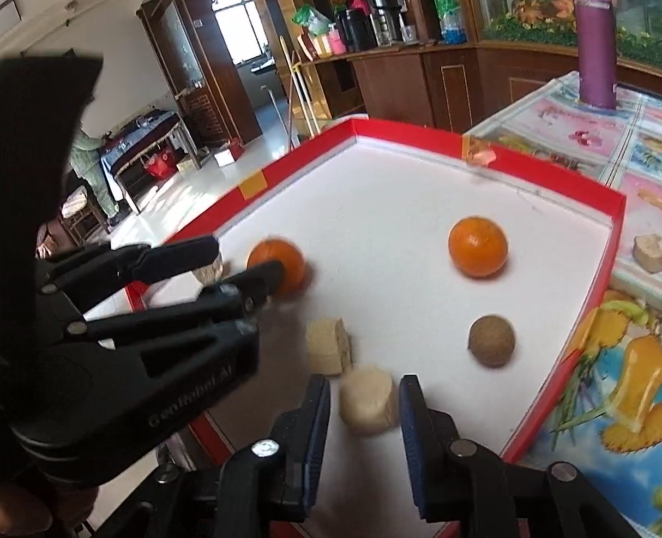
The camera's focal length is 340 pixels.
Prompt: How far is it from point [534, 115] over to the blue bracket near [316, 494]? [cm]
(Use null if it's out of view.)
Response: null

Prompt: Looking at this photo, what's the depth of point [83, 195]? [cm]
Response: 265.1

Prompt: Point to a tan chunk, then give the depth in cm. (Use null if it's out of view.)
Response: [368, 401], 11.8 centimeters

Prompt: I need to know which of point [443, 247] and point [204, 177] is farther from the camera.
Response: point [204, 177]

